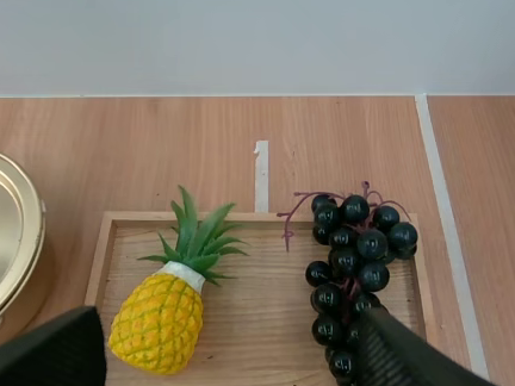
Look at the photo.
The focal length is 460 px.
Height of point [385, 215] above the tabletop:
5.1 centimeters
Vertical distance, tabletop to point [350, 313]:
5.3 centimeters
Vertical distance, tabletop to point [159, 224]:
1.8 centimeters
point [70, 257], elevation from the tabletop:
0.0 centimeters
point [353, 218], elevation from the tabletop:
6.0 centimeters
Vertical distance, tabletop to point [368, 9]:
10.4 centimeters
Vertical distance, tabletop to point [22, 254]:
7.4 centimeters
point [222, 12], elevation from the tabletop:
10.1 centimeters
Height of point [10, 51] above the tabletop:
6.1 centimeters
